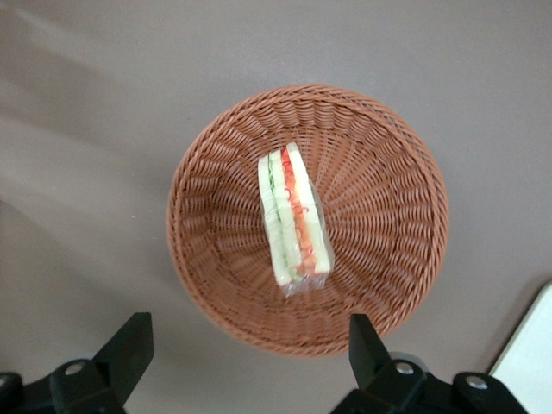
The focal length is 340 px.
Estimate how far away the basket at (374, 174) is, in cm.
35.2
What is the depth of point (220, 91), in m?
0.38
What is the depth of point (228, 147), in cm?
36.0
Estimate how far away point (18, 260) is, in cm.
43.2
